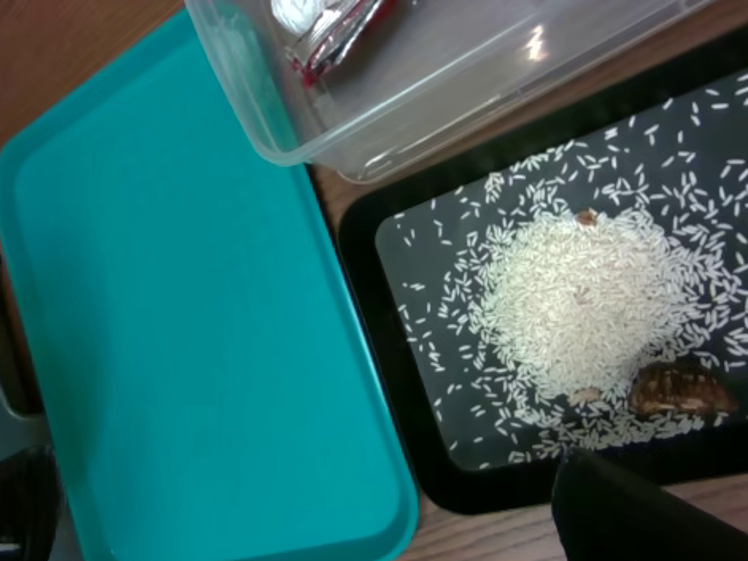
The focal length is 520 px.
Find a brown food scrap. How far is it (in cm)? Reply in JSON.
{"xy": [675, 386], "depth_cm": 25.6}
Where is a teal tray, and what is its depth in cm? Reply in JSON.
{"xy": [234, 469], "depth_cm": 38.5}
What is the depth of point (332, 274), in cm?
34.7
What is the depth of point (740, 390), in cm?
25.4
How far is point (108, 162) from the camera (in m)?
0.436
